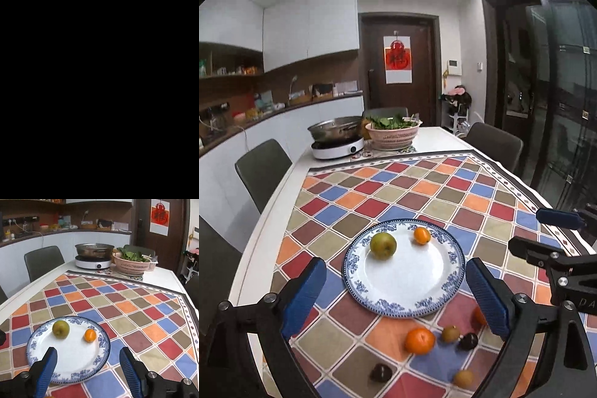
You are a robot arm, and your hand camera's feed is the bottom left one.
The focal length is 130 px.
For my lab report, what is the width of the green pear at (60, 329)?
1) 9 cm 2) 5 cm
=> 2)
how far away is the blue-patterned white plate at (74, 359) from the camera in this shot
1) 15 cm 2) 30 cm
=> 2)
The small orange at (90, 335) — depth?
1) 33 cm 2) 49 cm
=> 1)
